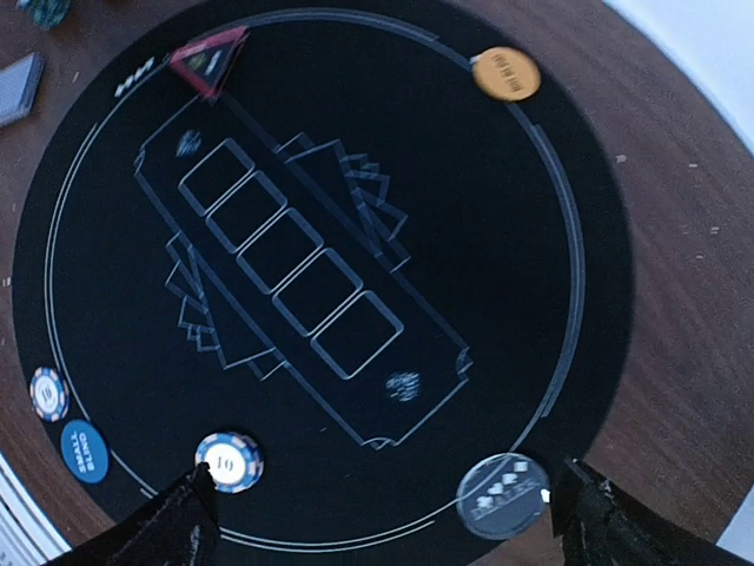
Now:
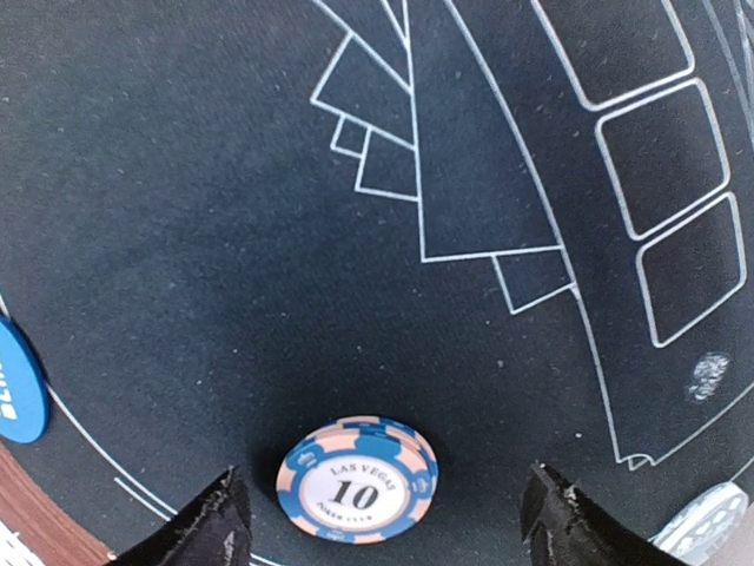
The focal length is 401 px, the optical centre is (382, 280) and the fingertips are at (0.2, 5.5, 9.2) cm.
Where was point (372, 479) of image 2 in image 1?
[228, 455]
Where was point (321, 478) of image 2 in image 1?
[210, 456]
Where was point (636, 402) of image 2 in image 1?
[352, 408]
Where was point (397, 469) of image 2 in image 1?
[235, 448]
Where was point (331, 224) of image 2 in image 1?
[193, 362]
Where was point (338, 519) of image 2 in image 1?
[222, 478]
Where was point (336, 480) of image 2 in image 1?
[215, 457]
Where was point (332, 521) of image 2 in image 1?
[221, 480]
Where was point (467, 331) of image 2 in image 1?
[248, 390]
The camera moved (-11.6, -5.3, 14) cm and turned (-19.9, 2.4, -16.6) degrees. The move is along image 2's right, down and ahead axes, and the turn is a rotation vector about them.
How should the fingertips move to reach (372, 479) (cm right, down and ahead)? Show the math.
Same point in image 1: (228, 455)
Lens distortion: too large to triangulate
Depth by eye ≈ 8.9 cm
Right of the camera ≈ -0.2 cm
Down from the camera ≈ 4.8 cm
From the fingertips = (right, down, depth) - fingertips = (-0.2, 4.8, 8.9) - (0.2, 5.5, 9.2) = (-0.4, -0.7, -0.3) cm
Between the fingers? yes
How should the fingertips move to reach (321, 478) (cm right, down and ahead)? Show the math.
Same point in image 1: (210, 456)
Lens distortion: too large to triangulate
Depth by eye ≈ 8.8 cm
Right of the camera ≈ -1.5 cm
Down from the camera ≈ 4.8 cm
From the fingertips = (right, down, depth) - fingertips = (-1.5, 4.8, 8.8) - (0.2, 5.5, 9.2) = (-1.7, -0.7, -0.4) cm
Between the fingers? yes
